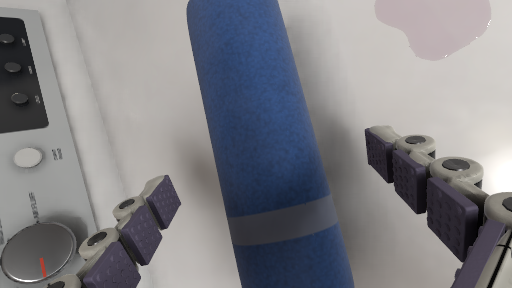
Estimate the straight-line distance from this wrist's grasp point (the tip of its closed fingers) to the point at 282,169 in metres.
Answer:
0.016

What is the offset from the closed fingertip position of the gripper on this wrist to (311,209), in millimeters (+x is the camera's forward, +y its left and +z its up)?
(9, -29, -27)

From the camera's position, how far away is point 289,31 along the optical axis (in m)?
0.241

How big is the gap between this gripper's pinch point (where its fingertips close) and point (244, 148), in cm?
2.5

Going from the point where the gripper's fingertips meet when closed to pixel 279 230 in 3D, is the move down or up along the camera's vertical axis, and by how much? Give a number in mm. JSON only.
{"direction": "down", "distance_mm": 39}

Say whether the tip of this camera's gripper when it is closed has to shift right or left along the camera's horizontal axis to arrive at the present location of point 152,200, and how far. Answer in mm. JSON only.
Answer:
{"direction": "left", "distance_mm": 60}

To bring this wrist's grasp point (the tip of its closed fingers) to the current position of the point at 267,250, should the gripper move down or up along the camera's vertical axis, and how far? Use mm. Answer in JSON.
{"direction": "down", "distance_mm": 52}

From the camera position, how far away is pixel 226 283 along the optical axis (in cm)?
26.4

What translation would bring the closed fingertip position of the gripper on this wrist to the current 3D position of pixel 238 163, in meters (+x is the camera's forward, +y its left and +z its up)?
(0.019, 0.018, 0.001)

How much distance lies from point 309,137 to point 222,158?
0.206 ft

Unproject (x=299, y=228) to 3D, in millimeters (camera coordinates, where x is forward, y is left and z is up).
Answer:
(154, -27, -52)

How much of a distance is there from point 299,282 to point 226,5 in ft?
0.628

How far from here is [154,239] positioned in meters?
0.123

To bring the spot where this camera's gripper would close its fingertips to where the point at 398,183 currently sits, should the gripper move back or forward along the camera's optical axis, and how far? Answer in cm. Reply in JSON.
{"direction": "back", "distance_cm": 3.7}

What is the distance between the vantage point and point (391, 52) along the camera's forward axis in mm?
200

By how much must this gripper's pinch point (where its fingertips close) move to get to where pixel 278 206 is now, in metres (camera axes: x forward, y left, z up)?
(0.008, -0.008, -0.025)

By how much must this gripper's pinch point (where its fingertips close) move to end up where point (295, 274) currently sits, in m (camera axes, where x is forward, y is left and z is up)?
(0.002, -0.018, -0.064)

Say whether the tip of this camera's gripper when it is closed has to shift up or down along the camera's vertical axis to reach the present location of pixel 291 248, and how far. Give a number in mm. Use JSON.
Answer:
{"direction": "down", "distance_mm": 50}

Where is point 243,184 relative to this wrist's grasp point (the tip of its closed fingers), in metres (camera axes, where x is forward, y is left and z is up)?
(0.017, 0.014, -0.012)

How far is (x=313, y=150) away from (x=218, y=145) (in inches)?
2.64
